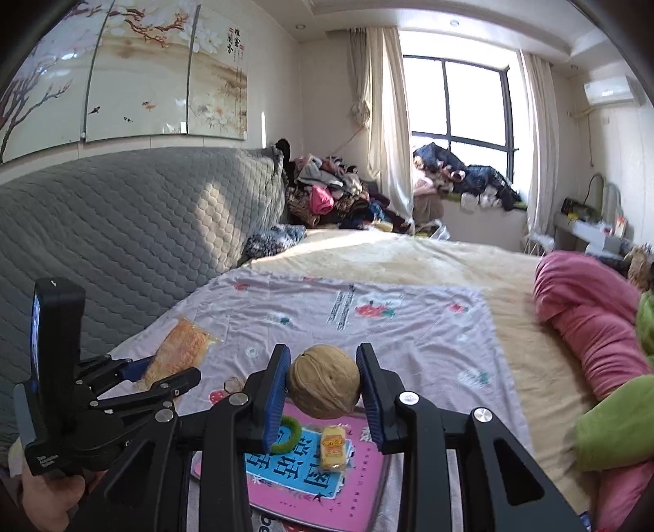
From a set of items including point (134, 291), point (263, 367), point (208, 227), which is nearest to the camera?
point (263, 367)

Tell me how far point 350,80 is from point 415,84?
1025 mm

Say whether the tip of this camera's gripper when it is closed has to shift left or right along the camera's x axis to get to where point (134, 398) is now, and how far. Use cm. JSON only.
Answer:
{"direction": "left", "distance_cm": 13.2}

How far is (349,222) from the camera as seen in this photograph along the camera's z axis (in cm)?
176.2

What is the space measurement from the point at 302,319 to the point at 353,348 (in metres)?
0.18

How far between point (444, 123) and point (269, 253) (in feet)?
9.45

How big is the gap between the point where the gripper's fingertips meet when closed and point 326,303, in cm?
63.1

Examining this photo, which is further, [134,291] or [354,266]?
[354,266]

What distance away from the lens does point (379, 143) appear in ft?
6.94

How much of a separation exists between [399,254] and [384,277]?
0.951 feet

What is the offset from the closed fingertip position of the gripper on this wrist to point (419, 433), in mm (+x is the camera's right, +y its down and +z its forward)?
(25, 4, -72)

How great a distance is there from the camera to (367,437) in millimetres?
367

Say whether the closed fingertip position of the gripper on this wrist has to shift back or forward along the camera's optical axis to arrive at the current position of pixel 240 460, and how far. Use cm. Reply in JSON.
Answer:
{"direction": "back", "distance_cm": 7.6}

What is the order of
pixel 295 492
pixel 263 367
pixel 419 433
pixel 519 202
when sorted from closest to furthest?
1. pixel 419 433
2. pixel 295 492
3. pixel 263 367
4. pixel 519 202

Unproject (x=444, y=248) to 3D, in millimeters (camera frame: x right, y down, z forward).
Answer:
(661, -209, 1260)

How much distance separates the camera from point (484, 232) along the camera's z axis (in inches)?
89.55

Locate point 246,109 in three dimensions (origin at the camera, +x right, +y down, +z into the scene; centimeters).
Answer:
(-56.2, -127.3, 141.3)

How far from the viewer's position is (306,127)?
2.33 m

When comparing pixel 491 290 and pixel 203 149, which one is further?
pixel 203 149

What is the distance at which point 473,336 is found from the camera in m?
0.57

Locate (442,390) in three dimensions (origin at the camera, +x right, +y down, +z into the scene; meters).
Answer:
(0.237, 0.210, 0.436)

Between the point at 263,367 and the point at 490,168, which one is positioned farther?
the point at 490,168

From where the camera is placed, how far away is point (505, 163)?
93.00 inches

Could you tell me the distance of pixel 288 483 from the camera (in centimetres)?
29.6

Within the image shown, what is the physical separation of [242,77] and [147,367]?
1929 millimetres

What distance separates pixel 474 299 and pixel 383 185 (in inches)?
69.77

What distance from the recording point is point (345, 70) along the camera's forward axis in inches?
76.78
